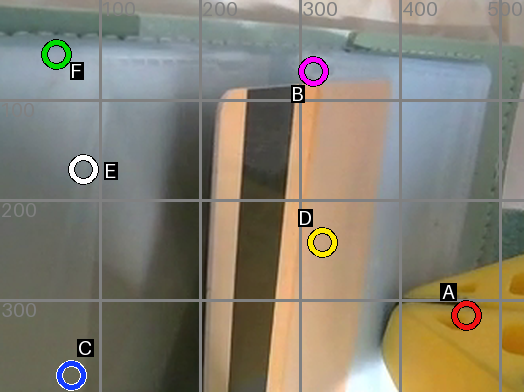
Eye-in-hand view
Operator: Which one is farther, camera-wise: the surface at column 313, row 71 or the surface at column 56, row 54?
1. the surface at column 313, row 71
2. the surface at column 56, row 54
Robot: 1
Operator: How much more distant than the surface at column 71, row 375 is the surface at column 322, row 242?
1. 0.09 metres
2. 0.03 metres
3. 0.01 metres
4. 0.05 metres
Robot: 2
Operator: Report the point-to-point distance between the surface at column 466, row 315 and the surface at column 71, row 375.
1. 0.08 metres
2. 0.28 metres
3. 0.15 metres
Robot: 1
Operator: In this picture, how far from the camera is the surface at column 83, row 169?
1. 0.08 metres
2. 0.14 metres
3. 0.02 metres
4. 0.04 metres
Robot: 1
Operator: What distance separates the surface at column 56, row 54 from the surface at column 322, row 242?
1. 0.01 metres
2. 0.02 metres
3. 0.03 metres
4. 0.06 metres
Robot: 4
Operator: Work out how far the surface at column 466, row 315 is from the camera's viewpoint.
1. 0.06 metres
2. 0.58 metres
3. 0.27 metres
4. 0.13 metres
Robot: 4
